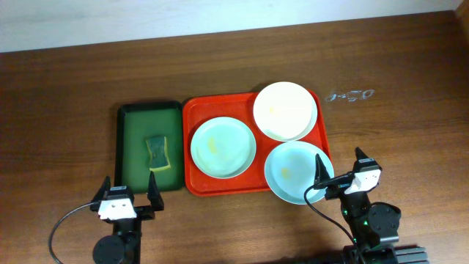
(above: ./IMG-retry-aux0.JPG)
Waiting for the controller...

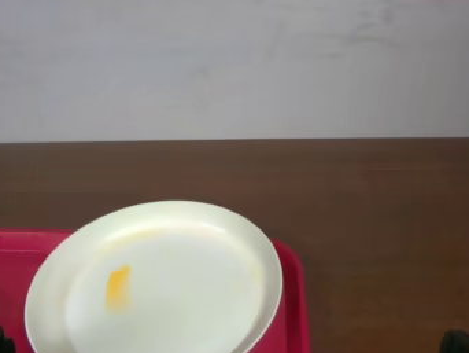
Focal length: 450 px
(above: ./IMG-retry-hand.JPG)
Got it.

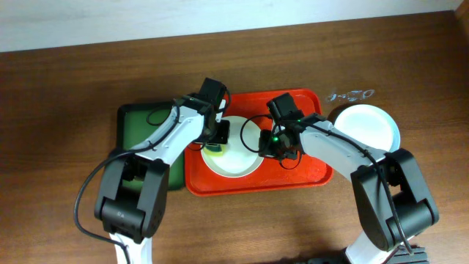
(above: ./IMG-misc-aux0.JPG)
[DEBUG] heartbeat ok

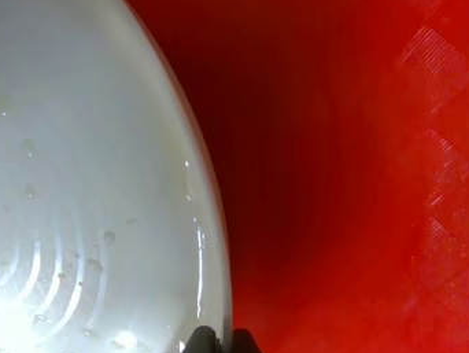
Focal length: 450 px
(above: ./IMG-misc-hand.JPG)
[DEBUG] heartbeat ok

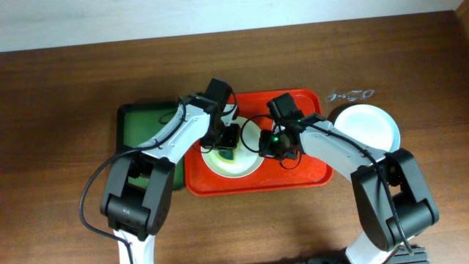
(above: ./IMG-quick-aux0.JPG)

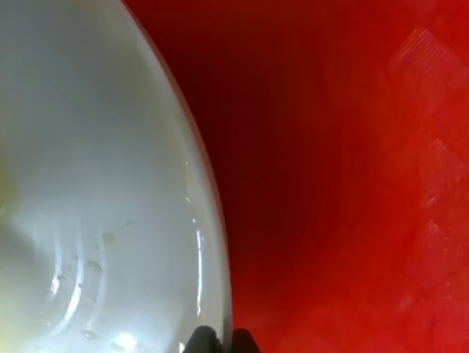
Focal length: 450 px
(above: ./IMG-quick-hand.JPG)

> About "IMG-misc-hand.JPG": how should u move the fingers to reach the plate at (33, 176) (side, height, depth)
You'd move 49 mm left, 26 mm up and 34 mm forward.
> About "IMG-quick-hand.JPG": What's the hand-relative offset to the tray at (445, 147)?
42 mm right, 43 mm up and 7 mm forward to reach the tray at (445, 147).
